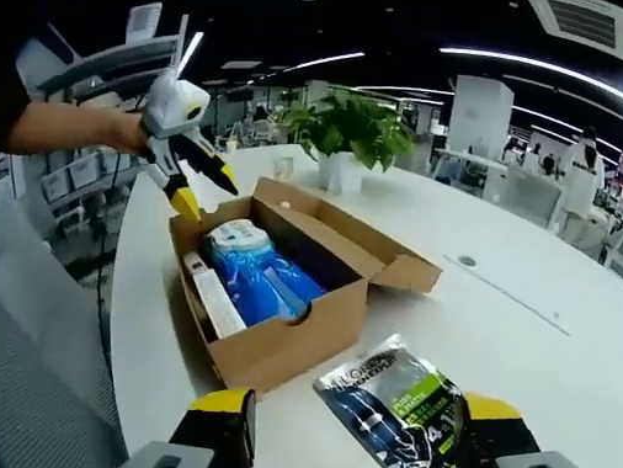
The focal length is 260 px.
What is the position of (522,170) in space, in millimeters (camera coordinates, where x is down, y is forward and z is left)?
(-498, 1292, -1372)

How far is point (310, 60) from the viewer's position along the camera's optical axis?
5.308 metres

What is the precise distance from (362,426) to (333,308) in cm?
11.2

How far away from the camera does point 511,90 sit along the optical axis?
148.78 inches

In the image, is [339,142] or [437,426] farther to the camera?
[339,142]

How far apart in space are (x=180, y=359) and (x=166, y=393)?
47mm

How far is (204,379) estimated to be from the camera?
223mm

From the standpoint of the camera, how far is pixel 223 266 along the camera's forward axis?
0.327m

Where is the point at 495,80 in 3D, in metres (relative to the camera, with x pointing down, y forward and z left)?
(-3.279, 3.550, -3.373)

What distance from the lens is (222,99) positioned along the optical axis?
5.755 metres

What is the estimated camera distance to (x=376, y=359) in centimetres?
24.7

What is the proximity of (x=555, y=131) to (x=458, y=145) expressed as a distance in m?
2.834

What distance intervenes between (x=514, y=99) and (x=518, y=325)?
21.778ft

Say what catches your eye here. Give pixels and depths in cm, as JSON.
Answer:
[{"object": "potted plant", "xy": [342, 129], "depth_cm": 66.2}, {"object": "table", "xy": [539, 350], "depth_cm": 22.8}, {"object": "box", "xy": [275, 340], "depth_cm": 19.3}, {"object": "dark green-trimmed pouch", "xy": [399, 419], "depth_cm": 18.0}]

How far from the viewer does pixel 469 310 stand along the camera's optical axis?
1.029 ft

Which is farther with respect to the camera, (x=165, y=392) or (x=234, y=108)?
(x=234, y=108)

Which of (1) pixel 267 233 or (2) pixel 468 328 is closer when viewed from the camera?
(2) pixel 468 328

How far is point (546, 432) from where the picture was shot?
123 millimetres
